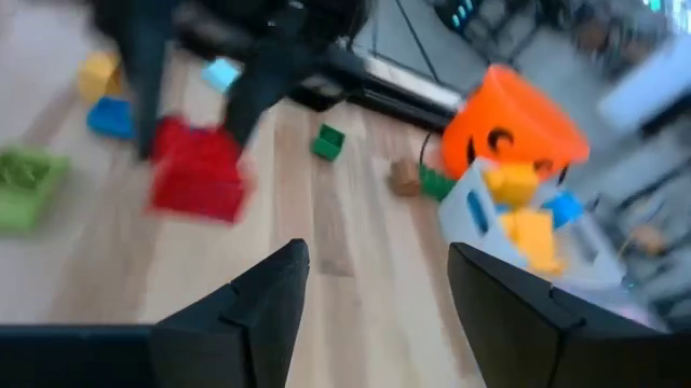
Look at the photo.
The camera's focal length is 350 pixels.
Seen from the camera, does the red block at <198, 189> have to move closer or farther to get over to the yellow block at <512, 181>?
farther

Would the green block at <32, 170> be too far for the gripper if its fingertips can move just 500 millimetres?
no

Keeping the gripper fixed, which way in the image must the yellow block at <512, 181> be moved to line up with it: left or right?
left

Would a person carrying the blue block at <109, 119> over to the yellow block at <512, 181> have to move it toward the right or the left side of the photo?
right

Image-frame direction for moving the red block at <198, 189> into line with the gripper: left or right?
right

Direction in the image for moving the blue block at <109, 119> to the yellow block at <512, 181>? Answer up or down.
down

hey, quick one: if someone slid the red block at <198, 189> over to the blue block at <109, 119>, would it be getting closer to the camera or farther from it?
farther

